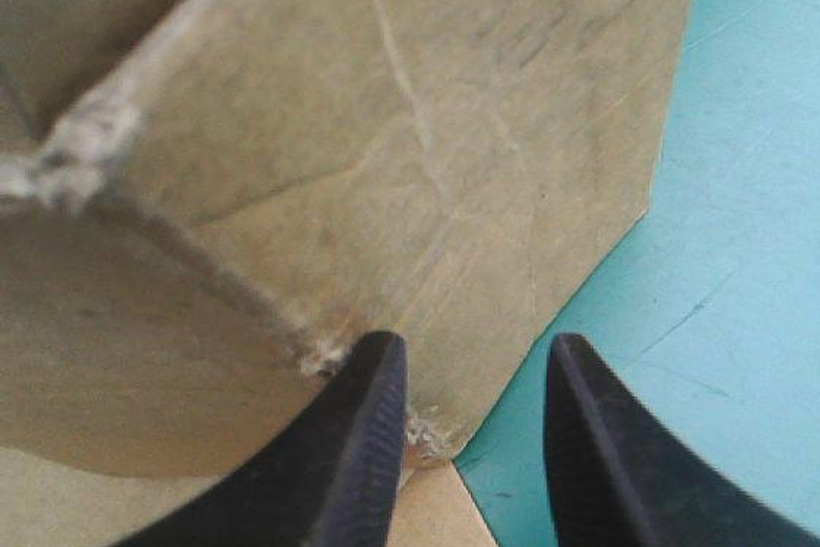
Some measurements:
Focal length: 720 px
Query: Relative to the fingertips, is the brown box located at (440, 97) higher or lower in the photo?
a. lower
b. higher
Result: b. higher
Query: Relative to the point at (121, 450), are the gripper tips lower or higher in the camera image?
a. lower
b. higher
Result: b. higher
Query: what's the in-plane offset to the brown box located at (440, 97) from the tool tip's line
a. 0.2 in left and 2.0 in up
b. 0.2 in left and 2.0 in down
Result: a. 0.2 in left and 2.0 in up
